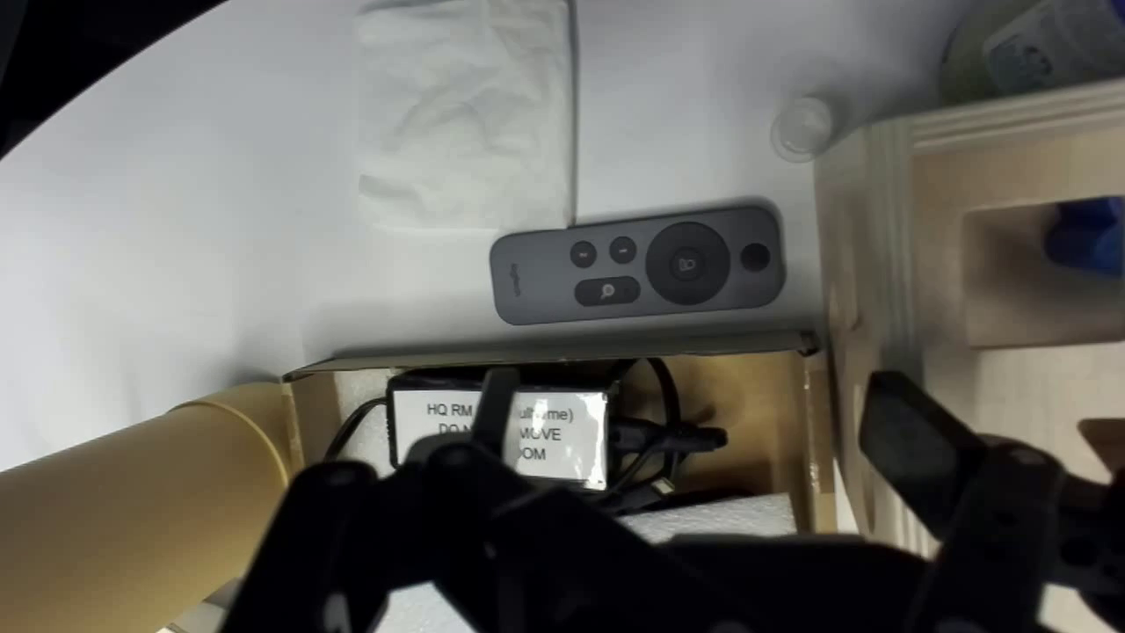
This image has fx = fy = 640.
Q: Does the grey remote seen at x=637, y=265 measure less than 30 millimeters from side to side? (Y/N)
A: N
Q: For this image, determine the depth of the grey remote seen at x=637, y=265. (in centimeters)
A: Around 30.9 centimeters.
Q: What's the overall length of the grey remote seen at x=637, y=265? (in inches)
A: 5.5 inches or so.
